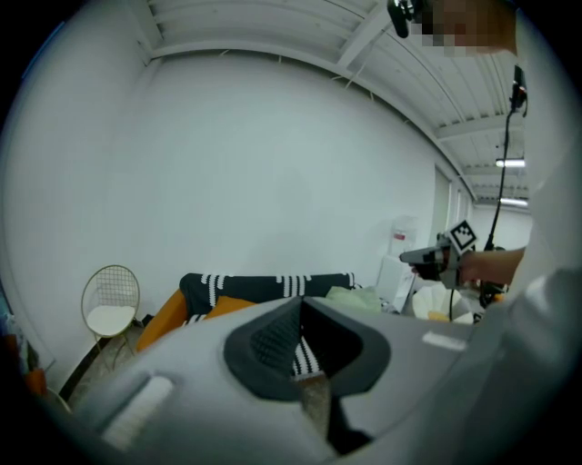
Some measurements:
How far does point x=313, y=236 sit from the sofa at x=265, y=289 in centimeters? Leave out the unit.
65.6
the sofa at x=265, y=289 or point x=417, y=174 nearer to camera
sofa at x=265, y=289
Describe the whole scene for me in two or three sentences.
This is a wide, fisheye view of a room with plain white walls and a pale ceiling with beams. Along the wall are an orange sofa draped with a dark, white-striped cover and a wire-backed chair with a white seat. Dark gripper jaws fill the lower middle of the view, and on the right an arm reaches in holding a device with a black-and-white square marker.
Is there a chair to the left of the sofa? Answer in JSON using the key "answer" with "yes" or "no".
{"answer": "yes"}
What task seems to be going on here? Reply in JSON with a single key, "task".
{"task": "unclear; someone is holding a hand-held gripper, but what they are doing with it can't be told from this photo"}
